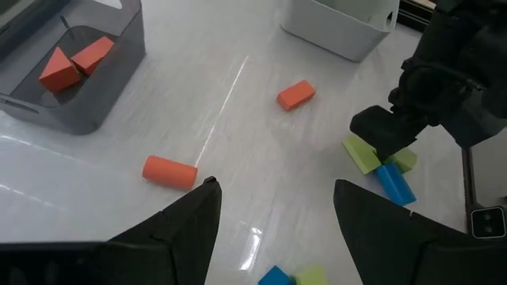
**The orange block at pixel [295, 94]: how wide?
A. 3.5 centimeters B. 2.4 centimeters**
A. 3.5 centimeters

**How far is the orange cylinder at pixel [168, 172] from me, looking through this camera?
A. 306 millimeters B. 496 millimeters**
A. 306 millimeters

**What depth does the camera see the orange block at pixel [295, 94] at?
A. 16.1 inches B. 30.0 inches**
A. 16.1 inches

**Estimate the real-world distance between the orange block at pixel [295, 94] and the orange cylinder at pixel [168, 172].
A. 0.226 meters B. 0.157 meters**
A. 0.226 meters

